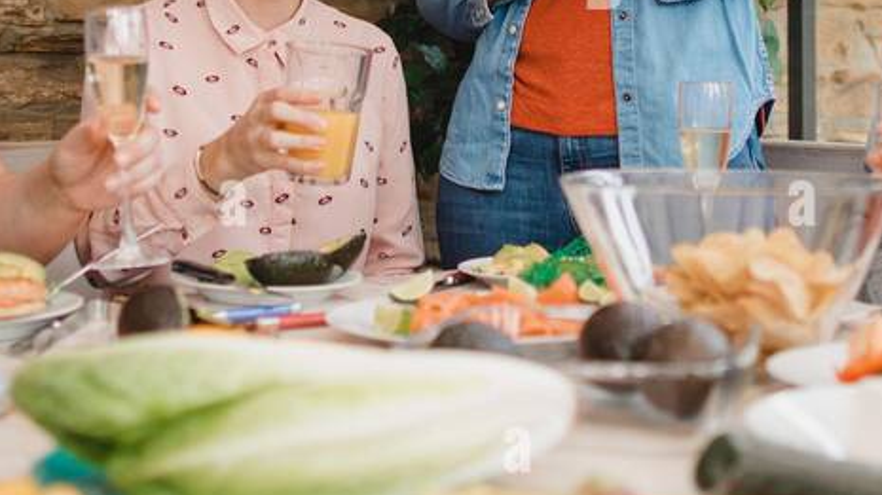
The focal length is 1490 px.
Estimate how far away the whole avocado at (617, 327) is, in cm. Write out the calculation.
Edges: (586, 319), (667, 319)
True span ≈ 6.2 cm
Span in pixels = 667 - 586 = 81 px
Depth = focal length × true span / span in pixels = 1490 × 6.2 / 81 = 114.0 cm
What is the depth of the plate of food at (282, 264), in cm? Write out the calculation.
Edges: (171, 272), (363, 250)
True span ≈ 22.8 cm
Span in pixels = √((363 - 171)² + (272 - 250)²) = 193 px
Depth = focal length × true span / span in pixels = 1490 × 22.8 / 193 = 176.0 cm
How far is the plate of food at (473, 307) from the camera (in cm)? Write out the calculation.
Edges: (325, 314), (584, 321)
True span ≈ 25.8 cm
Span in pixels = √((584 - 325)² + (321 - 314)²) = 259 px
Depth = focal length × true span / span in pixels = 1490 × 25.8 / 259 = 148.4 cm
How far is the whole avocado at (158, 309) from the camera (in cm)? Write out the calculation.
Edges: (117, 317), (190, 317)
True span ≈ 6.5 cm
Span in pixels = 190 - 117 = 73 px
Depth = focal length × true span / span in pixels = 1490 × 6.5 / 73 = 132.7 cm
